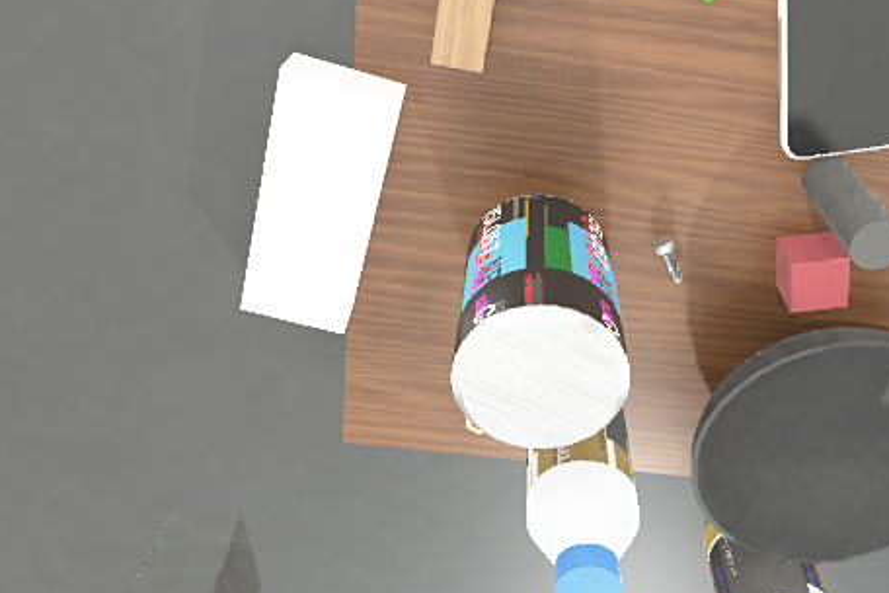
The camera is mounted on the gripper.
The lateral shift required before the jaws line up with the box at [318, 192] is 10 cm to the left.
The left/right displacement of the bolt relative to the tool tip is 7 cm to the right.
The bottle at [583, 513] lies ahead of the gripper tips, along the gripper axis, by 20 cm.
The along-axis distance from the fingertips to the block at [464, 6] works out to 28 cm.
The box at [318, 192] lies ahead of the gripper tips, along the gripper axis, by 28 cm.
